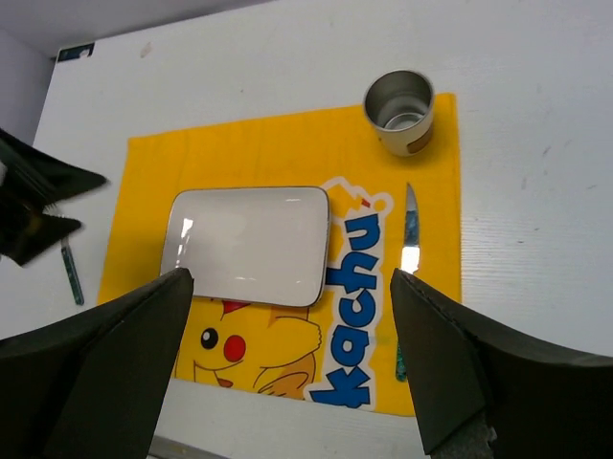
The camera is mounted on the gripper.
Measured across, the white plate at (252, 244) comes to 15.6 centimeters.
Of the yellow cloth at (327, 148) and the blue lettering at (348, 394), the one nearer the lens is the blue lettering.
